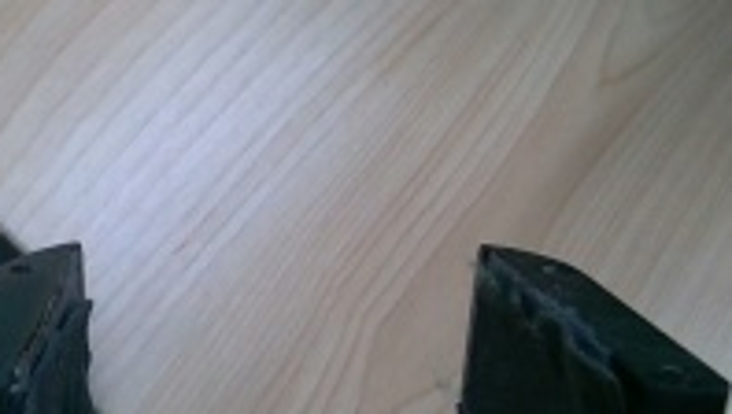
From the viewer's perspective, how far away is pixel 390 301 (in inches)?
7.90

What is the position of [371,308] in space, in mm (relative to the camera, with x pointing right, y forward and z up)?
(1, 198, -25)

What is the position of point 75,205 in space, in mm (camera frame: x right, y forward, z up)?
(-69, 184, 1)

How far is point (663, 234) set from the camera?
237 millimetres

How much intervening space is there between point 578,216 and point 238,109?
95 mm

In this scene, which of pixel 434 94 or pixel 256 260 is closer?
pixel 256 260

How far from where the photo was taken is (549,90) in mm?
246

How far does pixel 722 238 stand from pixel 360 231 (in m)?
0.104

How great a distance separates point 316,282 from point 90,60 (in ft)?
0.267

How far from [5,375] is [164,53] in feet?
0.508

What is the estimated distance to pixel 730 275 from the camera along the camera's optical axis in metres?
0.238

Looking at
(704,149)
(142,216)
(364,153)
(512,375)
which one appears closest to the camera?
(512,375)

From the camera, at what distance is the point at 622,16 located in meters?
0.268

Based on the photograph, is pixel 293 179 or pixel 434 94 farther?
pixel 434 94

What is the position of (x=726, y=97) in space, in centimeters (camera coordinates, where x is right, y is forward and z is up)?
(10.3, 26.7, 3.1)

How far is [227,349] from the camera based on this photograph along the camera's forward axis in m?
0.181

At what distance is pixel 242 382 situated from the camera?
17.9 cm

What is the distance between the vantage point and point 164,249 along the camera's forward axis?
0.187 m

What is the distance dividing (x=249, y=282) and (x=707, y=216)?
13.2 centimetres

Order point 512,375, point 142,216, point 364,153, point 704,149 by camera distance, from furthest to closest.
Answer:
point 704,149 → point 364,153 → point 142,216 → point 512,375

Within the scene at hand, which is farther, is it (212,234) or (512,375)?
(212,234)

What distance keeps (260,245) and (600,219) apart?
3.71 inches

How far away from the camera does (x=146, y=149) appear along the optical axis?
0.645ft
